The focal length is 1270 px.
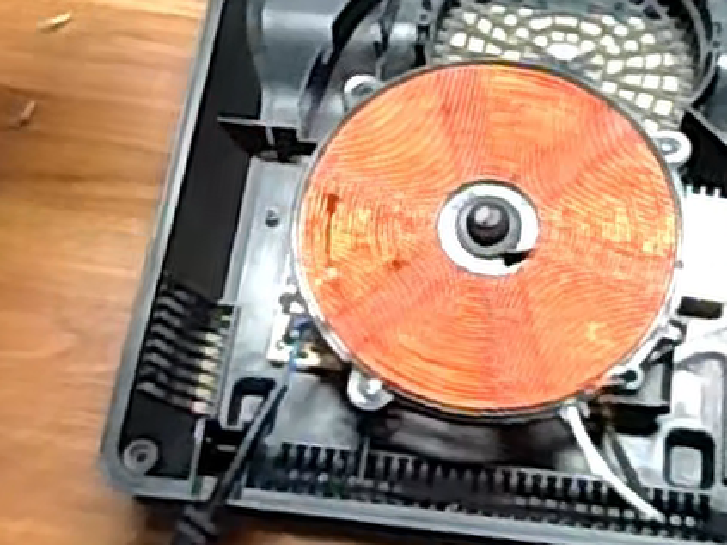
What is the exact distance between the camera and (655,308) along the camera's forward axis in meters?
0.50

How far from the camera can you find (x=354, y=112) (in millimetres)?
545

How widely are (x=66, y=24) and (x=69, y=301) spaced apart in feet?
0.48

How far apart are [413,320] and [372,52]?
0.439ft

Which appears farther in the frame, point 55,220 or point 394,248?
point 55,220

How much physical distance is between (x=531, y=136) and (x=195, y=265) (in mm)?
154

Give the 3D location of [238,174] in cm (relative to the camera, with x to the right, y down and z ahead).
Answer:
(-5.6, -4.4, 56.7)

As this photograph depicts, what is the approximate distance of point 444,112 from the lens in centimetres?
54.0

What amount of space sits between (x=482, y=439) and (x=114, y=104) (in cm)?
23.9

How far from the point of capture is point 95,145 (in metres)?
0.60

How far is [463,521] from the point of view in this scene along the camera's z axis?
0.51 m

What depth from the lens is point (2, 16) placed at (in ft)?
2.05

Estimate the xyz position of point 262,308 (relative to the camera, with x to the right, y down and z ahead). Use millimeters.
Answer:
(-43, 15, 548)

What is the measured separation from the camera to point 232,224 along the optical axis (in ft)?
1.84

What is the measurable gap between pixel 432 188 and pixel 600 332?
9.2 centimetres

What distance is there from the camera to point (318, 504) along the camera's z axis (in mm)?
514

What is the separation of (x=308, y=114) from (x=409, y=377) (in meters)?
0.14

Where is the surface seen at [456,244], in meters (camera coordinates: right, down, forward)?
(0.038, -0.011, 0.515)

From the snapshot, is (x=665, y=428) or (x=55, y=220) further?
(x=55, y=220)

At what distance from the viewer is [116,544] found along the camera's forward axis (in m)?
0.54
